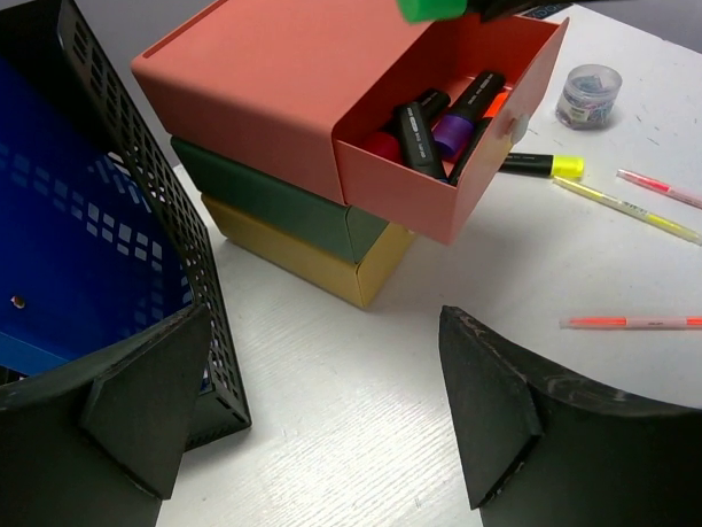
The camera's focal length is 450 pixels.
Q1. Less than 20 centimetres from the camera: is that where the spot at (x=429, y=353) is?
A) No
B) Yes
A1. A) No

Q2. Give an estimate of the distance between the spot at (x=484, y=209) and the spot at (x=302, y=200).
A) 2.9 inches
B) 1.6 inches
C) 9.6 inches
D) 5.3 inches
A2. C) 9.6 inches

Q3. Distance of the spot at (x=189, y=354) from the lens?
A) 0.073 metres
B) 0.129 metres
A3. B) 0.129 metres

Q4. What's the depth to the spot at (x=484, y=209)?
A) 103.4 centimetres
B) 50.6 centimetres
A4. B) 50.6 centimetres

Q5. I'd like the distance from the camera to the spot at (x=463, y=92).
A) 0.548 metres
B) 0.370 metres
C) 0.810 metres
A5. B) 0.370 metres

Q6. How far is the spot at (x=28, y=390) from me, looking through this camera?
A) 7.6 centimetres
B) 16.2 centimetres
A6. A) 7.6 centimetres

